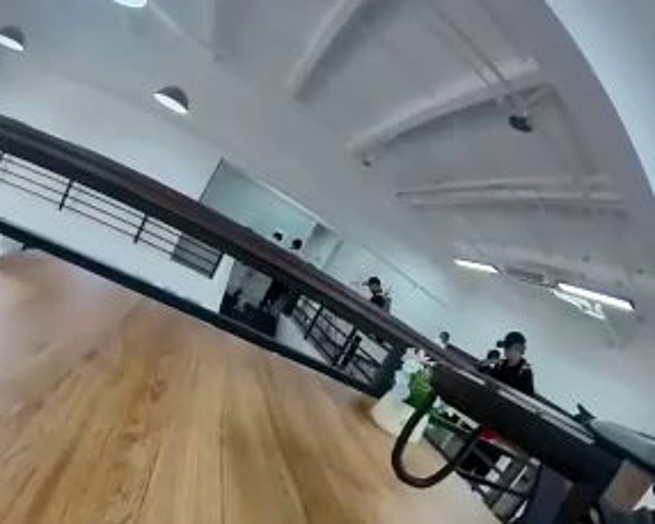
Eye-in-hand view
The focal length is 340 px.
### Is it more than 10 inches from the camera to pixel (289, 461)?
Yep

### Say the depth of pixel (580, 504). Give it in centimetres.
18.0 centimetres, roughly.

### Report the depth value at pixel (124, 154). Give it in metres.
Somewhere near 5.361 metres.

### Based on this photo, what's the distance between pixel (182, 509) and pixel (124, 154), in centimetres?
That's roughly 628.3 centimetres.

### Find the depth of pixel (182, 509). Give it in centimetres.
Roughly 21.6 centimetres.

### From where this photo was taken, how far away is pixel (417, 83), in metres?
It's about 4.028 metres away.

